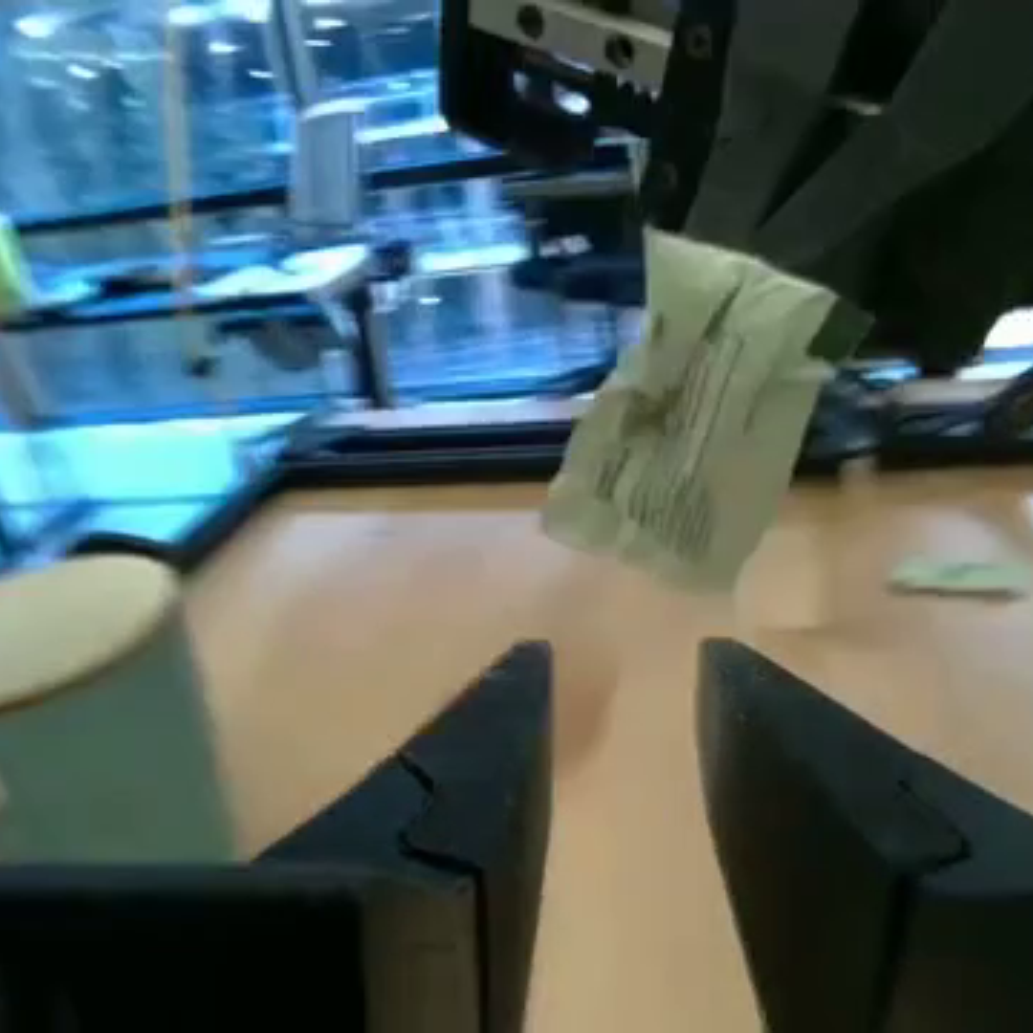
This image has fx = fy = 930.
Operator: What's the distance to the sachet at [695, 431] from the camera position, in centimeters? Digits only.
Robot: 13.0
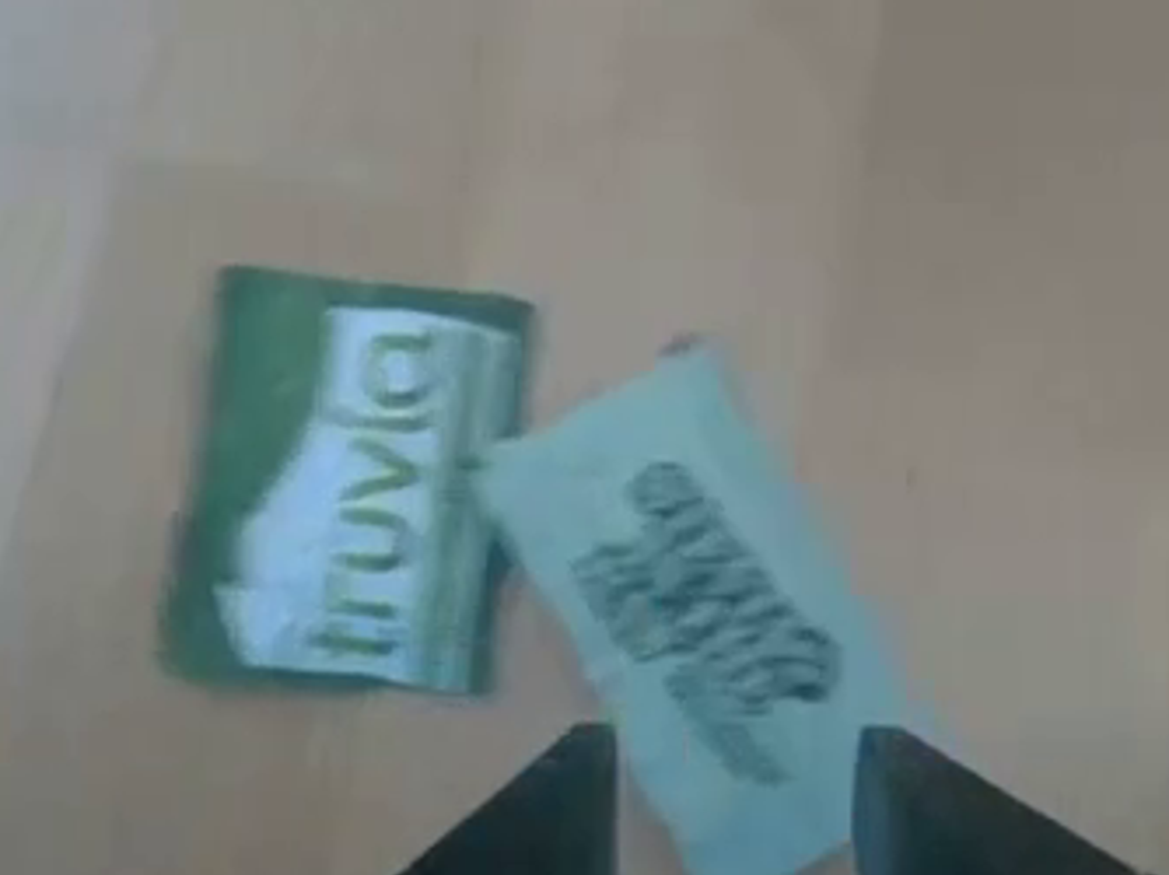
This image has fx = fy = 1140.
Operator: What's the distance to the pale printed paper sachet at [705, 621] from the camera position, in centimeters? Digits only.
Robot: 13.6
